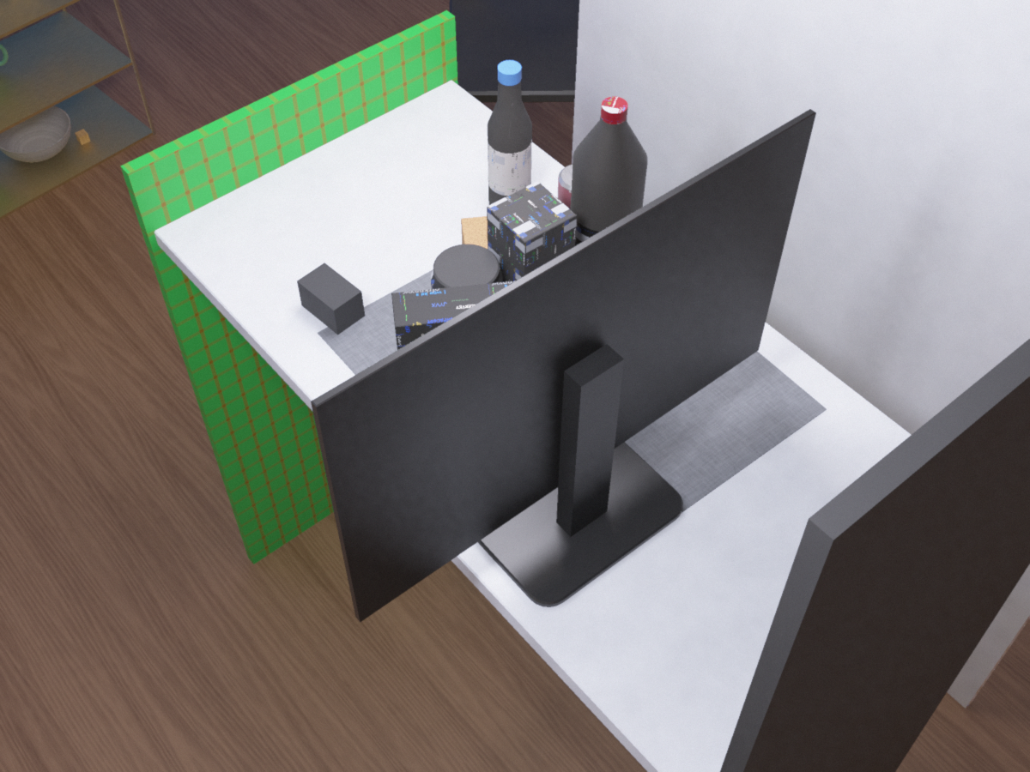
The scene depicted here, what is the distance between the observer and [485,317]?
1028 mm

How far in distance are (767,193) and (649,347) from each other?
0.195 metres

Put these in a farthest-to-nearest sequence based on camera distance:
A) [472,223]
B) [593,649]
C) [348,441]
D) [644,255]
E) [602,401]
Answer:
[472,223] > [593,649] > [602,401] > [644,255] > [348,441]

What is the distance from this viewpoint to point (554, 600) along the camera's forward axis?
1.321 metres

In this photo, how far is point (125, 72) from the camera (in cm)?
335.6

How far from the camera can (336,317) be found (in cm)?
154.9

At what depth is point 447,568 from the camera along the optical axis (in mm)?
2380

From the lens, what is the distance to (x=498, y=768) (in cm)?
213.0

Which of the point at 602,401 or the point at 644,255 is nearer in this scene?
the point at 644,255

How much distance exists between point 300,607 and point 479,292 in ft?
3.785

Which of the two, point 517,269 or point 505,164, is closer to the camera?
point 517,269

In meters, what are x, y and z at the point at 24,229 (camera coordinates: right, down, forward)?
(-1.193, -0.381, 2.969)

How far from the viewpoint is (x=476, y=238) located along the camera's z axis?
1.575 meters

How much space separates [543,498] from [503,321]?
40.1 cm

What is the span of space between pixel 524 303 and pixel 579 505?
35.1 cm

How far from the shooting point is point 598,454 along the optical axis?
1281 millimetres

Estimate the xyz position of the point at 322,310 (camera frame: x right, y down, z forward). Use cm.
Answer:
(-24.7, -9.6, 156.3)
